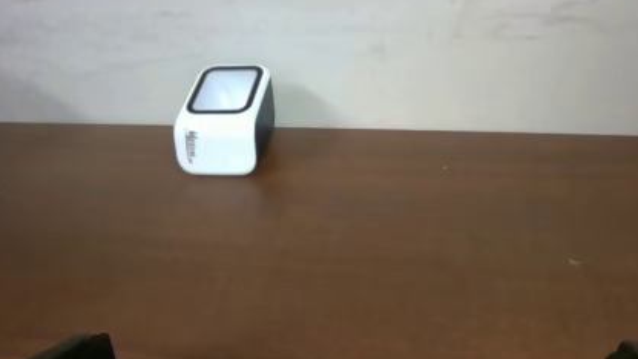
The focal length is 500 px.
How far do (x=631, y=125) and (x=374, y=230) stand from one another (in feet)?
1.164

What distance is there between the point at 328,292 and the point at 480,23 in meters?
0.355

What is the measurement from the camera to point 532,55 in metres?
0.547

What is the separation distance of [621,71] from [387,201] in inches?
12.21

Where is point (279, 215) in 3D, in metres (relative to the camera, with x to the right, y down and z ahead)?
(-0.036, 0.034, 0.475)

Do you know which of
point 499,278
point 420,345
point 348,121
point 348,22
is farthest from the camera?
point 348,121

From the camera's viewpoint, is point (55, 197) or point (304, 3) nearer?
point (55, 197)

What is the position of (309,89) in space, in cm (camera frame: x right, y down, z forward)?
(-1.1, -11.3, 63.3)

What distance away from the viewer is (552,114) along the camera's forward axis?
57.4cm

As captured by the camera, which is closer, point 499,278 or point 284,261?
point 499,278

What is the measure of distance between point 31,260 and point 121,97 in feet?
1.047

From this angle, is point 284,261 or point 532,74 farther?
point 532,74

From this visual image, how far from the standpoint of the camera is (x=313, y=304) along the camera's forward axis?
363mm

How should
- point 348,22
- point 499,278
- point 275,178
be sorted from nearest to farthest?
point 499,278 → point 275,178 → point 348,22

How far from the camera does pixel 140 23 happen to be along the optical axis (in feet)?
2.112

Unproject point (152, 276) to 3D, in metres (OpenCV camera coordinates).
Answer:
(-0.133, 0.078, 0.408)

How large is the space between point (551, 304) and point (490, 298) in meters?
0.042

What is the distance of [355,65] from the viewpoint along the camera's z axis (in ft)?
1.980

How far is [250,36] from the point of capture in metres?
0.616

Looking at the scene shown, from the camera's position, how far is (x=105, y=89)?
2.308 feet

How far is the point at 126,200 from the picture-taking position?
524 mm

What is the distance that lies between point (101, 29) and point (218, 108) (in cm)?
23.3

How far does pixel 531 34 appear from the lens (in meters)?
0.537
